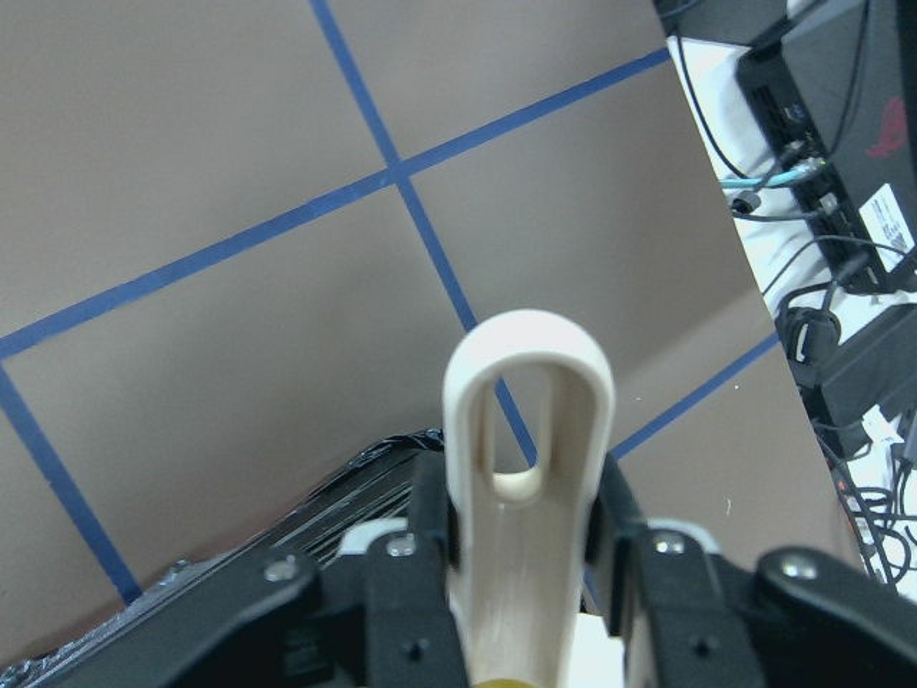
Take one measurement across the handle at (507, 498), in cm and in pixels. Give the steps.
True size ≈ 3.0 cm
Edges: (452, 498), (592, 498)
Size in the image = 592 - 452 = 140 px
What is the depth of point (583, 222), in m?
0.491
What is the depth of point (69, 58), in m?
0.360
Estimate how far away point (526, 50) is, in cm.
47.7
